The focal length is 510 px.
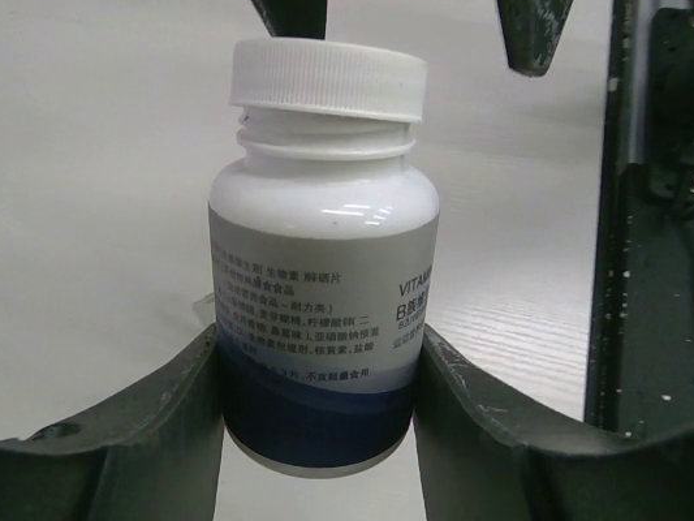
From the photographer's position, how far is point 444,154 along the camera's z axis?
43.4 centimetres

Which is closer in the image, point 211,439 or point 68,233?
point 211,439

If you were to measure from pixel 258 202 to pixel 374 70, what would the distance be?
3.1 centimetres

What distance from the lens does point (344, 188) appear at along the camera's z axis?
0.312 ft

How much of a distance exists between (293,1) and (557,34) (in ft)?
0.27

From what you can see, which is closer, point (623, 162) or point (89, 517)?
point (89, 517)

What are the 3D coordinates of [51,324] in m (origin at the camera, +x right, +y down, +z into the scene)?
(-0.234, 0.051, 0.391)

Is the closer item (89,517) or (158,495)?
(89,517)

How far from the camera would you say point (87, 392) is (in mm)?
369

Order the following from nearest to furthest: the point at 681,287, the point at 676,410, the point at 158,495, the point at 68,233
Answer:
the point at 158,495
the point at 676,410
the point at 681,287
the point at 68,233

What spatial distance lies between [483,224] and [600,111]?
15.2 cm

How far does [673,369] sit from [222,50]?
46.5 centimetres

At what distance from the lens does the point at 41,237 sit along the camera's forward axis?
16.63 inches

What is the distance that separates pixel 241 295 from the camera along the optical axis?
0.337ft

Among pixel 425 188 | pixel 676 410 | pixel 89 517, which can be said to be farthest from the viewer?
pixel 676 410

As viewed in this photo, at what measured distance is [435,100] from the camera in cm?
45.6

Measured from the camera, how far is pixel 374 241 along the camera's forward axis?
94 mm

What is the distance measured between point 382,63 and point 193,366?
73 mm

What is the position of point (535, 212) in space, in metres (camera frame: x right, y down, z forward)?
(0.150, -0.038, 0.410)

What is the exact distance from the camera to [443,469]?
3.84 inches

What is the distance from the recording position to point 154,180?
43.9 cm

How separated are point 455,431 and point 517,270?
324mm

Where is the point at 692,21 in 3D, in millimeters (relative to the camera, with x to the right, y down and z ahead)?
(304, -211, 461)
